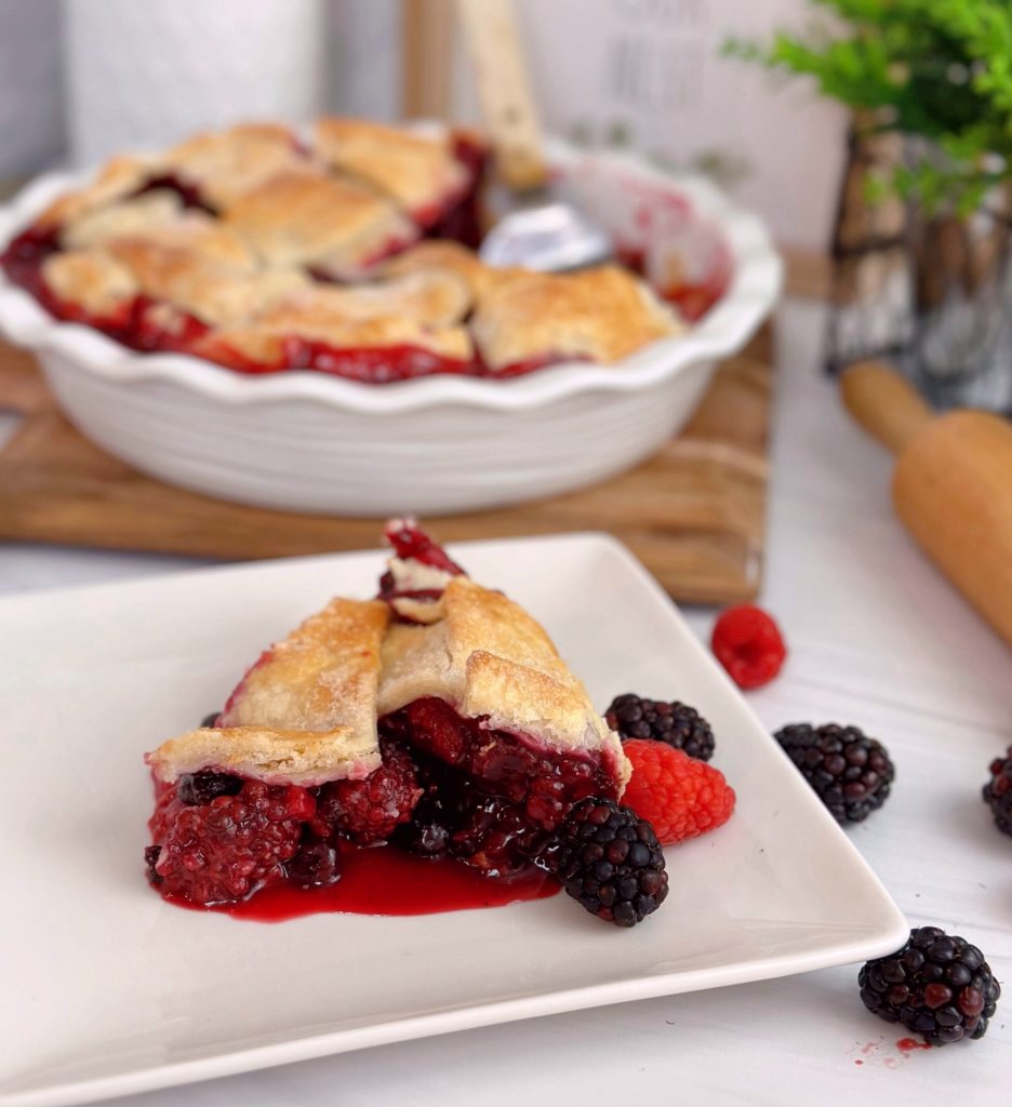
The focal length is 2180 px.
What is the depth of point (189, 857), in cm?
43.0
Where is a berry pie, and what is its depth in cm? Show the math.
Position in the image: (394, 755)
Opposite edges: (158, 795), (601, 720)
Span in the image = sqrt((601 - 158)**2 + (795 - 720)**2) = 449 px
Real span ~ 9.2 cm
Depth = focal length * real span / span in the image = 2180 * 9.2 / 449 = 44.7 cm
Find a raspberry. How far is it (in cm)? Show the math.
Position in the image: (227, 840)
Opposite edges: (149, 871), (314, 808)
Span in the image = sqrt((314 - 149)**2 + (871 - 808)**2) = 177 px
Real span ~ 3.5 cm
Depth = focal length * real span / span in the image = 2180 * 3.5 / 177 = 43.1 cm
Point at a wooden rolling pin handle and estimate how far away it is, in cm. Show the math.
Position in the image: (884, 403)
Opposite edges: (847, 369), (916, 434)
Span in the image = sqrt((916 - 847)**2 + (434 - 369)**2) = 95 px
Real span ~ 2.8 cm
Depth = focal length * real span / span in the image = 2180 * 2.8 / 95 = 64.3 cm
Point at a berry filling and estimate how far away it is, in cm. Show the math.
Position in the image: (389, 804)
Opposite edges: (144, 855), (606, 772)
Span in the image = sqrt((606 - 144)**2 + (855 - 772)**2) = 469 px
Real span ~ 9.5 cm
Depth = focal length * real span / span in the image = 2180 * 9.5 / 469 = 44.2 cm
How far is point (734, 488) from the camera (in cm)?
62.8
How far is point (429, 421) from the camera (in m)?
0.573
